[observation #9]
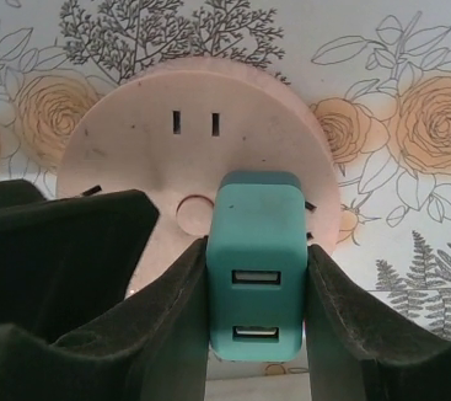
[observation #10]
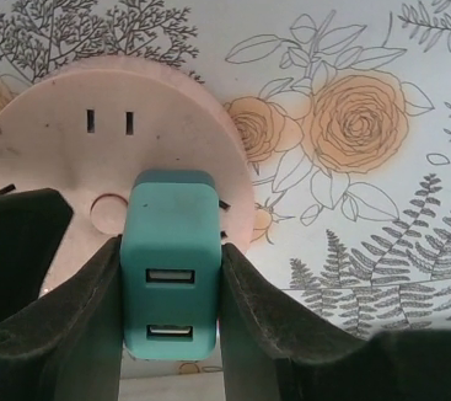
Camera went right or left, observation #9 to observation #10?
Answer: Right
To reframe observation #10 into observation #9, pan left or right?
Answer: Left
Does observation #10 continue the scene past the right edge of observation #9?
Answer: Yes
